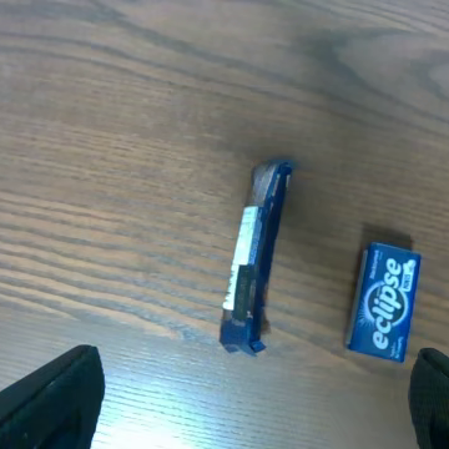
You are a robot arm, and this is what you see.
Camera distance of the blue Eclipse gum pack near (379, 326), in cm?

27.5 cm

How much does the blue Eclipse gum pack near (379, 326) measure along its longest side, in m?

0.075 m

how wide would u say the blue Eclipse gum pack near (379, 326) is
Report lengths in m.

0.040 m

